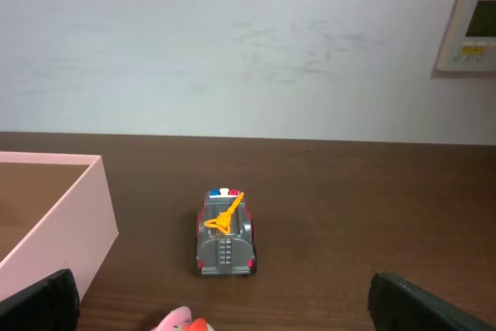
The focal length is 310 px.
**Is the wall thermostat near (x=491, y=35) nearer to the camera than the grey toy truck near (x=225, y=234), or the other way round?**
The grey toy truck.

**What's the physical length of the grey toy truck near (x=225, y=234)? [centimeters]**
8.3 centimeters.

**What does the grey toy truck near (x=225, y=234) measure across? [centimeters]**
I'd put it at 5.1 centimeters.

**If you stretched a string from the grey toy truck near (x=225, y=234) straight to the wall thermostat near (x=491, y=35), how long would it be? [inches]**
About 22.0 inches.

